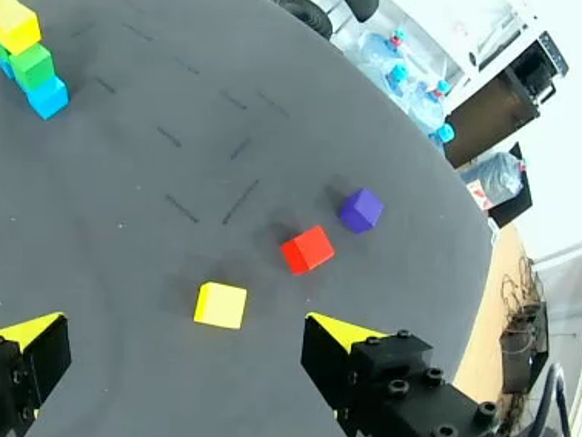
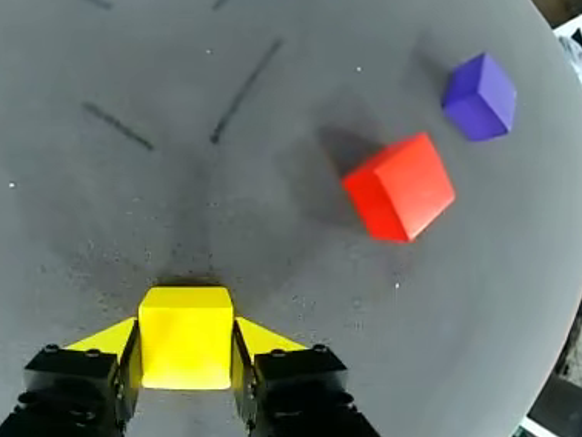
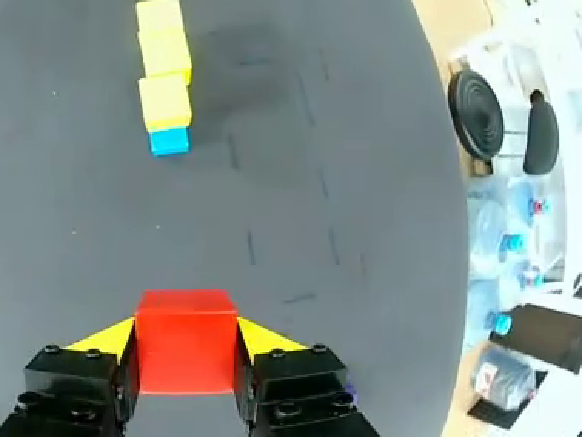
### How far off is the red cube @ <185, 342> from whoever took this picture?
9 centimeters

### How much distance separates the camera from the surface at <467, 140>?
93 centimeters

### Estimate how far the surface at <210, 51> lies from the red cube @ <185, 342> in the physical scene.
27 centimeters

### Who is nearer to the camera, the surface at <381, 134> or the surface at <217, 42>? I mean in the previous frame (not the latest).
The surface at <217, 42>

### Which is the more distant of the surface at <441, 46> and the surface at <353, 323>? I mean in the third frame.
The surface at <441, 46>

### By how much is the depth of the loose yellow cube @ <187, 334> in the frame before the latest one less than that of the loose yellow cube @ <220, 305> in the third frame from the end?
13 centimeters

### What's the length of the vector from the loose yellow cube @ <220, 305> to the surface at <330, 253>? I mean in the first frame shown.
11 centimeters

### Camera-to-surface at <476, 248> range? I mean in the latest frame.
95 centimeters

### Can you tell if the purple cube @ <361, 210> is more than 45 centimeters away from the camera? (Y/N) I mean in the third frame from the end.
N

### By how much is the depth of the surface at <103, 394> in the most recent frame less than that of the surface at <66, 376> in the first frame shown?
13 centimeters

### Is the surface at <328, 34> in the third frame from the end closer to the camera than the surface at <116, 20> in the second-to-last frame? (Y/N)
N

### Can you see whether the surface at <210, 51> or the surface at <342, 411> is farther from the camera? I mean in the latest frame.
The surface at <210, 51>

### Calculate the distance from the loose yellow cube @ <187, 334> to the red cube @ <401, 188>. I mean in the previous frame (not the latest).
9 centimeters

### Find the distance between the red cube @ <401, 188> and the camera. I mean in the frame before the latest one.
11 centimeters

